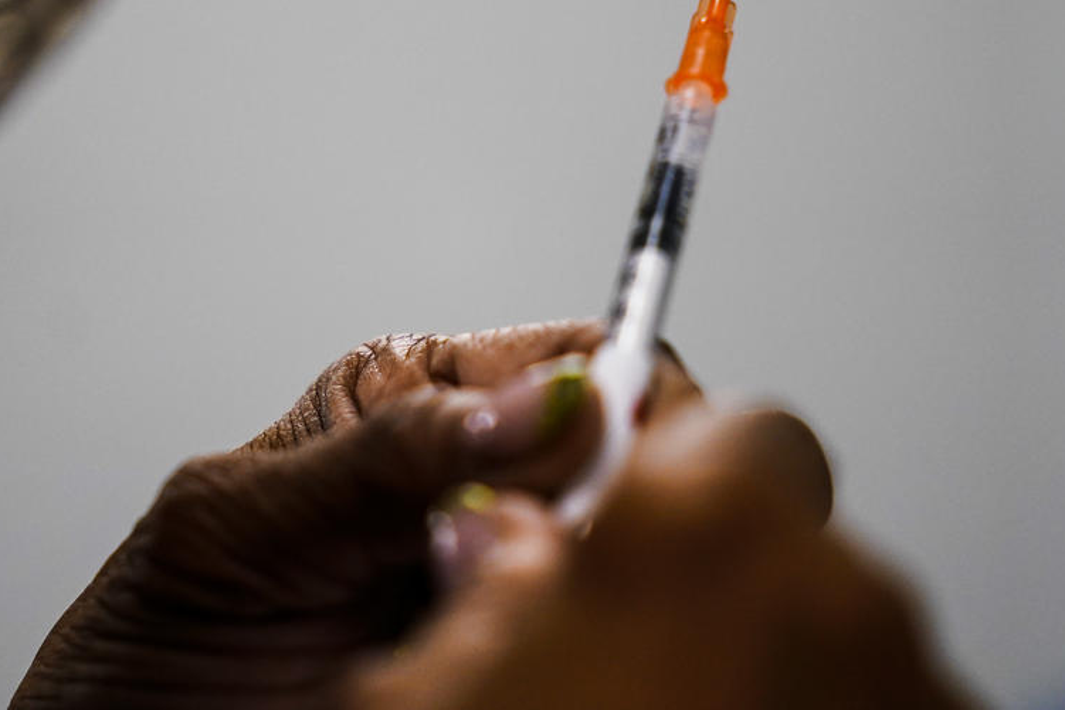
What's the depth to the syringe?
18 cm

